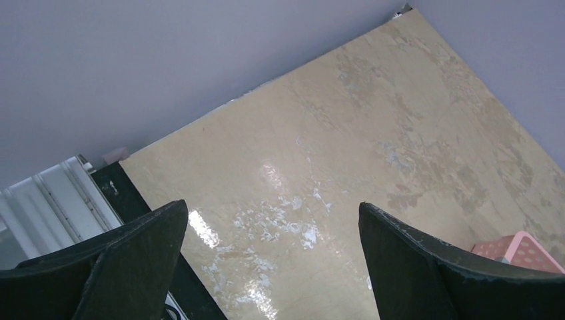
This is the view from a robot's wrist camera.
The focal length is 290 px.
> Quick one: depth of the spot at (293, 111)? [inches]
about 18.6 inches
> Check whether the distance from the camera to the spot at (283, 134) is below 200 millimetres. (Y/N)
N
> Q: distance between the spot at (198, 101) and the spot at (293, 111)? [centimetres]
about 15.1 centimetres
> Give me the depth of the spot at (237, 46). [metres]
about 0.382 metres
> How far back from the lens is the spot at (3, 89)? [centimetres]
about 22.5 centimetres
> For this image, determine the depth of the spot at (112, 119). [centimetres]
about 34.0 centimetres
